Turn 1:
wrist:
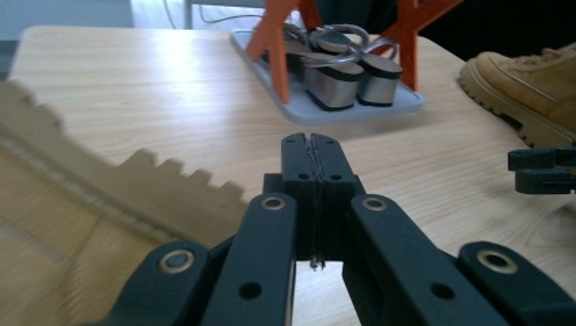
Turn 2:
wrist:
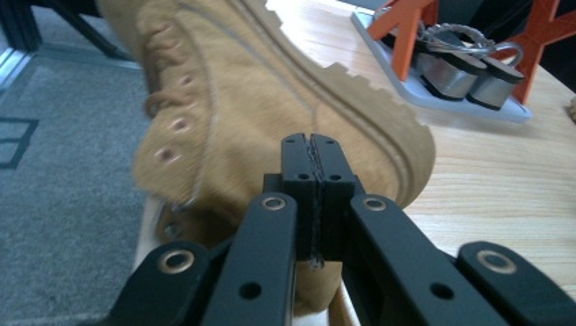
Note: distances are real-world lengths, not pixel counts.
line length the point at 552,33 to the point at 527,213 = 31.3cm.
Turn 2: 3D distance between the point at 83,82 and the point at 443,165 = 120.8cm.
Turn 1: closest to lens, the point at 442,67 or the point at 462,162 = The point at 462,162.
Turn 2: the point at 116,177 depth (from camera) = 86.8cm.
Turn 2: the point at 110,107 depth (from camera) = 102.1cm.
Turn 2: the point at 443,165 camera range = 31.4cm.
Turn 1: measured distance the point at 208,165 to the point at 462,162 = 31.3cm.
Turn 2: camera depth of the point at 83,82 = 105.8cm.
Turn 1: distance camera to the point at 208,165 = 28.3cm.
